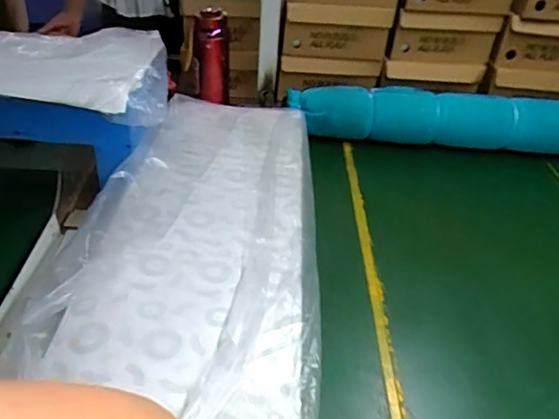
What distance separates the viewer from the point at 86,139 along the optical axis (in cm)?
90.9

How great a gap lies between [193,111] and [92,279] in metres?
0.541

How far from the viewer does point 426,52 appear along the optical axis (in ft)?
4.124

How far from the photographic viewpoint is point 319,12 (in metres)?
1.178

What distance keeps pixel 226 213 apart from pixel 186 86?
475 mm

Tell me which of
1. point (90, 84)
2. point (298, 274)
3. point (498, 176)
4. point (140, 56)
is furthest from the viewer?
point (498, 176)

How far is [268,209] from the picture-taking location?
0.867 metres

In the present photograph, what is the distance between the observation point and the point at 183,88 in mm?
1212

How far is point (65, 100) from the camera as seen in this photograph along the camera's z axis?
839 mm

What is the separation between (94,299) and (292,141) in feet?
1.771

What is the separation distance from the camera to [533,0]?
1.193 metres

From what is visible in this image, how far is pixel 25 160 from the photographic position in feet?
3.581

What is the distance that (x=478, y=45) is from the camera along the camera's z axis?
1255mm

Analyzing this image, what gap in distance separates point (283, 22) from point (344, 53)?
16.4cm

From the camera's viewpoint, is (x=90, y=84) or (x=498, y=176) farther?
(x=498, y=176)

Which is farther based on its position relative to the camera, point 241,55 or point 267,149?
point 241,55

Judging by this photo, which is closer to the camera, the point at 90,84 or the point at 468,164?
the point at 90,84

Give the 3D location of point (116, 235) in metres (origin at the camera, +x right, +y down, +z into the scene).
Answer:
(-0.241, 0.039, 0.759)

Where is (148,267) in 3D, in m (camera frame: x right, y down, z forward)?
(-0.185, 0.081, 0.726)

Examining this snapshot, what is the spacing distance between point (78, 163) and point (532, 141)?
103.4 cm

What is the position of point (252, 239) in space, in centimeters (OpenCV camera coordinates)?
(-4.2, 4.6, 80.3)

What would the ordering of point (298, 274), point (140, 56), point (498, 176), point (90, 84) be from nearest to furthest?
1. point (298, 274)
2. point (90, 84)
3. point (140, 56)
4. point (498, 176)

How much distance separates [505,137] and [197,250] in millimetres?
831
